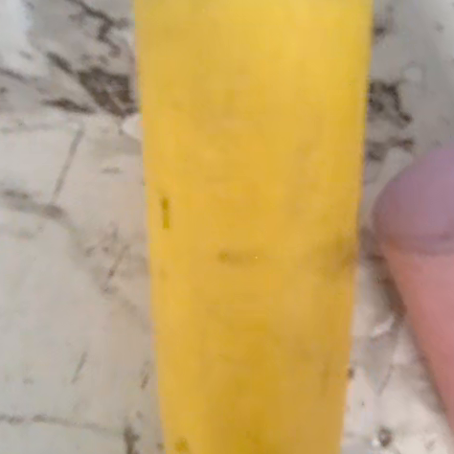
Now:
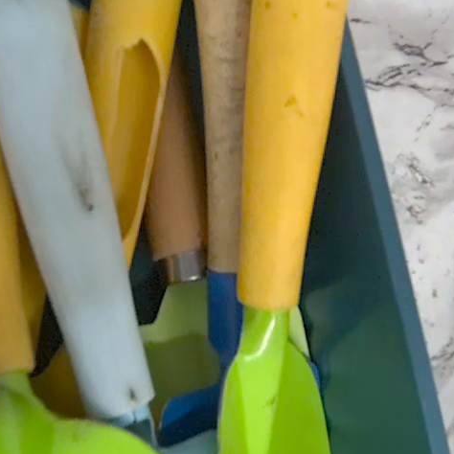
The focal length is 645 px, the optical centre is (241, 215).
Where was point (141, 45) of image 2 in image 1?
out of view
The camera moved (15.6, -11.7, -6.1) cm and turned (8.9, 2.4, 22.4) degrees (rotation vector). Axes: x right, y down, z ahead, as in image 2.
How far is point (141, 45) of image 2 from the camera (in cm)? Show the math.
Match in image 1: out of view, so can't triangulate
Estimated depth ≈ 17.9 cm
